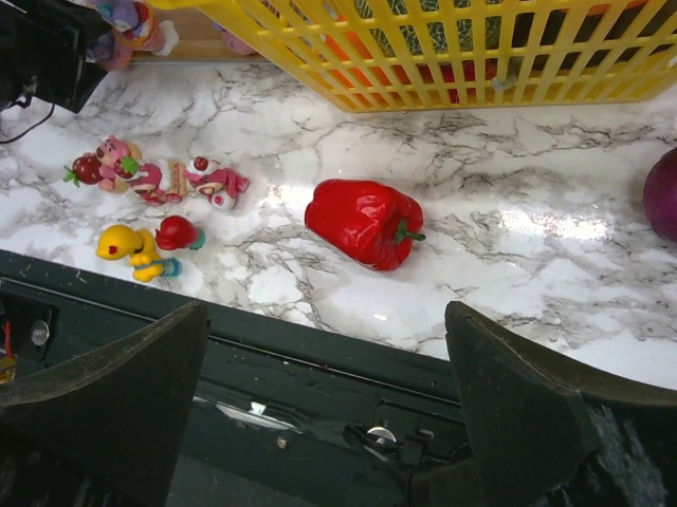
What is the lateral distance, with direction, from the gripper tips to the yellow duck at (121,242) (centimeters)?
left 21

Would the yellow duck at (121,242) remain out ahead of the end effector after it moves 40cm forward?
Nope

